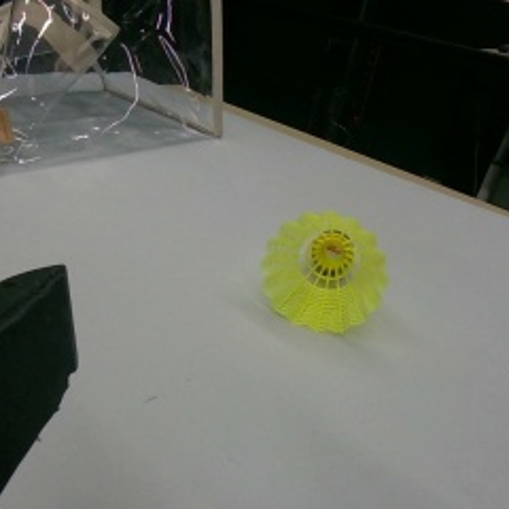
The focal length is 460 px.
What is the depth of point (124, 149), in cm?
43.0
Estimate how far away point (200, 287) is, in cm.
26.7
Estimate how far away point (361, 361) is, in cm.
23.5
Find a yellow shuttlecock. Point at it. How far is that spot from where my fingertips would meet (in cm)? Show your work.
Where the fingertips would meet: pixel (294, 280), depth ≈ 11.2 cm
Yellow shuttlecock: pixel (325, 259), depth ≈ 26.1 cm
Forward = object depth − fingertip depth = 26.1 − 11.2 = 14.9 cm
Right of the fingertips ≈ 2.9 cm
Down from the fingertips ≈ -0.3 cm
Total distance = √(forward² + right² + down²) = √(14.9² + 2.9² + (-0.3)²) = 15.2 cm
